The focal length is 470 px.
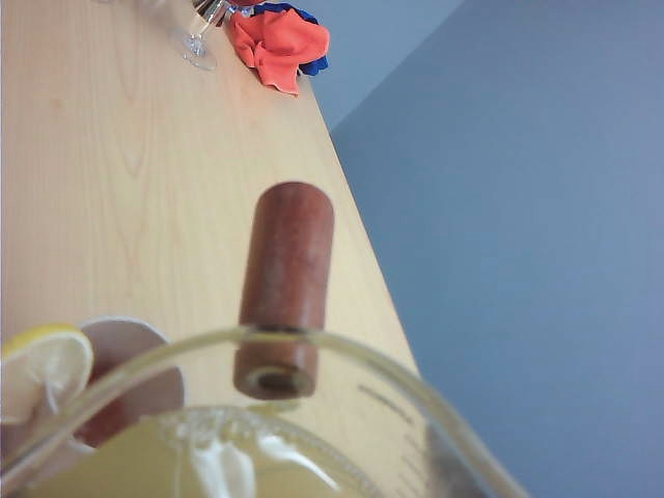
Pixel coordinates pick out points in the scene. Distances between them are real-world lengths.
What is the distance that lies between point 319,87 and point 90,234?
7.039 feet

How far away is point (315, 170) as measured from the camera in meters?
0.748

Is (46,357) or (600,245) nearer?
(46,357)

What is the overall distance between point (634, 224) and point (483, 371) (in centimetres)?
65.3

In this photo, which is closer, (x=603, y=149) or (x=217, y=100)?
(x=217, y=100)

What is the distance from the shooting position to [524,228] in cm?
166.3

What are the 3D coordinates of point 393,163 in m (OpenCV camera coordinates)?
(0.265, -0.400, 2.243)

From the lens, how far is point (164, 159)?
50.7 cm

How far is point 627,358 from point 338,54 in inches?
67.88

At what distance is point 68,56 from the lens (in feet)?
1.608

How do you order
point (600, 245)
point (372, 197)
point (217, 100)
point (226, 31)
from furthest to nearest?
point (372, 197) > point (600, 245) > point (226, 31) > point (217, 100)

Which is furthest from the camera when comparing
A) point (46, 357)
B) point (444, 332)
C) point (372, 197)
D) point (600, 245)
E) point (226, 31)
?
point (372, 197)

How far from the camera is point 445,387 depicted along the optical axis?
1.681 m

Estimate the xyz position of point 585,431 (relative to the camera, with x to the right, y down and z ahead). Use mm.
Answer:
(699, 518, 1338)

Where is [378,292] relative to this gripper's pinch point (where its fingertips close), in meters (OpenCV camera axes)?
(0.067, 0.027, 0.579)

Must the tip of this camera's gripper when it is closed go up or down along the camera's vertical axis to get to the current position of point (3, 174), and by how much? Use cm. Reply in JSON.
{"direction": "up", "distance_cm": 9.3}

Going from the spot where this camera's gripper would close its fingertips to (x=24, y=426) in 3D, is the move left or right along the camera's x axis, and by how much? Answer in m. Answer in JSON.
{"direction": "left", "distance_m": 0.144}

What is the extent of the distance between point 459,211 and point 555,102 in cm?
51.8

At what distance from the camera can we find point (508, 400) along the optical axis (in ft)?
4.961

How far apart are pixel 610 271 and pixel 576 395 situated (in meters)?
0.384

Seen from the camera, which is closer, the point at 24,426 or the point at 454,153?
the point at 24,426

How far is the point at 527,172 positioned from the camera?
1.723 m

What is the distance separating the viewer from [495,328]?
5.311 ft

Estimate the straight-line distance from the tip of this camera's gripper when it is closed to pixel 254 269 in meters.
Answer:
0.035

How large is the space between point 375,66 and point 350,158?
0.465 meters

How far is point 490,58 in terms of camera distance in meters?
2.013

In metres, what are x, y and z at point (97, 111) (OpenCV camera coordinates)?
(-0.241, -0.136, 0.475)
